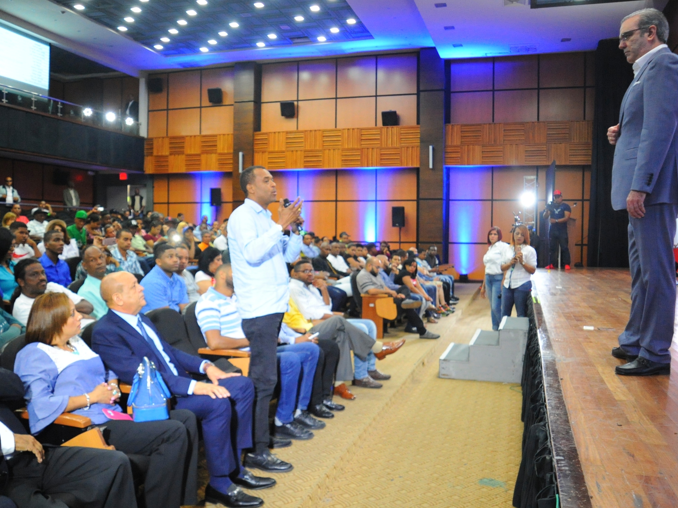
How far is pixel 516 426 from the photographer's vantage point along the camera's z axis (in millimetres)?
3505

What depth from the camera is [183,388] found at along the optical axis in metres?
2.38

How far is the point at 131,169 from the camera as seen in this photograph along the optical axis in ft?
45.1

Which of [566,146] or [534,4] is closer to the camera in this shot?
[534,4]

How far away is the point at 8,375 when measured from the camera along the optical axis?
1935 millimetres

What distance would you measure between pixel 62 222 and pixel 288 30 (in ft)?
24.1

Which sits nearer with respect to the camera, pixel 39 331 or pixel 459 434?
pixel 39 331

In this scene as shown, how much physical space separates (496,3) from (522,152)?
3553 millimetres

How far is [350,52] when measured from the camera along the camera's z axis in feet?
40.8

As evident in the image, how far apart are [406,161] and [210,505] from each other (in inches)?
405

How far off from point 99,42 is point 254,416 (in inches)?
475

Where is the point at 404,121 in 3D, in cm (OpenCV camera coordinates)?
(149, -303, 1222)

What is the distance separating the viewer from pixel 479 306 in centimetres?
909

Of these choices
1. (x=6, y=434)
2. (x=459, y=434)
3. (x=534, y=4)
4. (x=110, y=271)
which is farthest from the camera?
(x=534, y=4)

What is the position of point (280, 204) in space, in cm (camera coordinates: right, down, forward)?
(-27, -23, 248)

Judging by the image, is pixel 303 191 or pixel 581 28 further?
pixel 303 191

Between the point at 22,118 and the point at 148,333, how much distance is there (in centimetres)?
1047

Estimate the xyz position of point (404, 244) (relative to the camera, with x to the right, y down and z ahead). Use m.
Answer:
(1.50, -0.21, 12.20)

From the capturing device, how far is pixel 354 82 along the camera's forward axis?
12.6 meters

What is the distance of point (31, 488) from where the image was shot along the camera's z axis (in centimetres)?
169

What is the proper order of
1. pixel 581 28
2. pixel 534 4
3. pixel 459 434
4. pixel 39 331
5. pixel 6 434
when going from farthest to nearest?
pixel 581 28
pixel 534 4
pixel 459 434
pixel 39 331
pixel 6 434

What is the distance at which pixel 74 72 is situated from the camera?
14.9m

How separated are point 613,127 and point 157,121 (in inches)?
544
